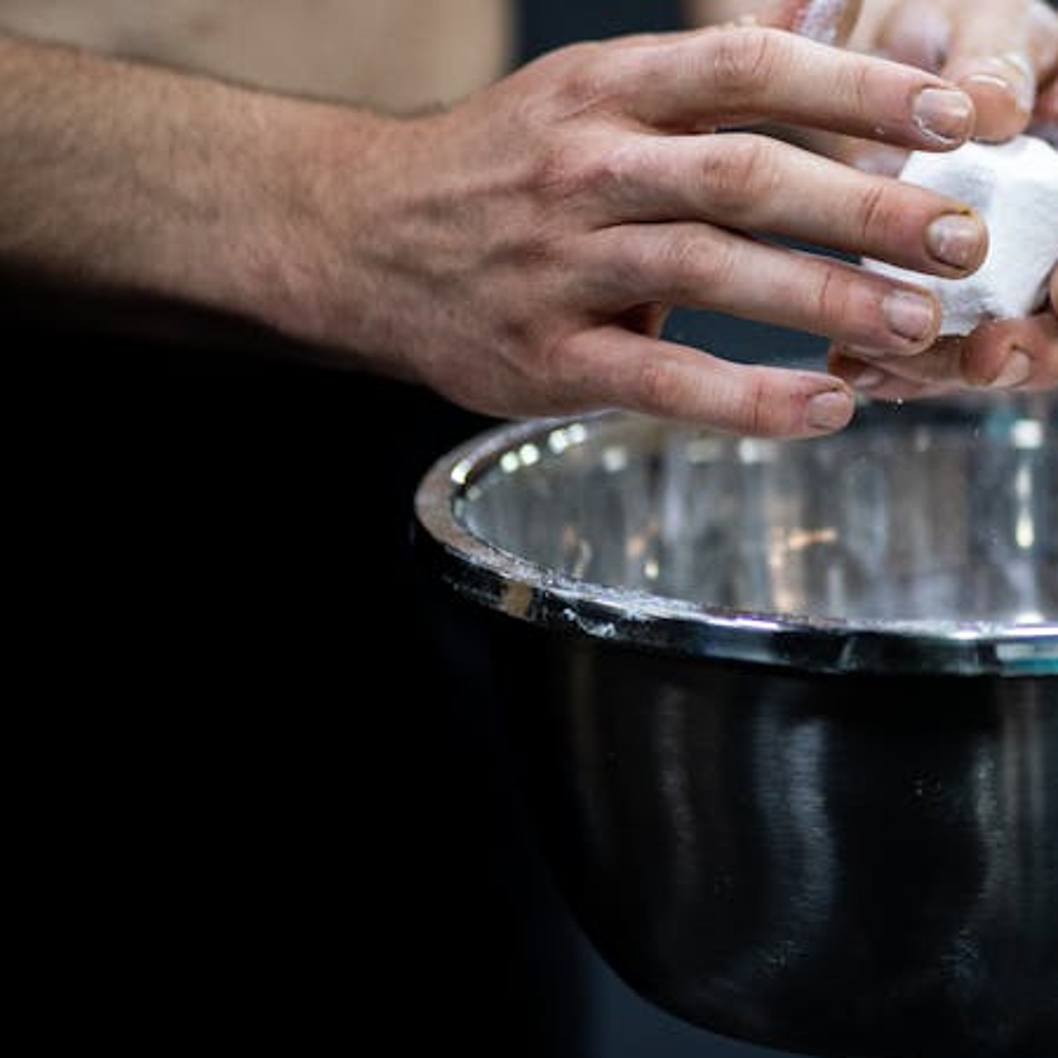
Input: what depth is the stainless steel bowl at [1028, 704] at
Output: Approx. 109.4 centimeters
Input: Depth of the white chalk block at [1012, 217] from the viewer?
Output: Approx. 123.7 centimeters
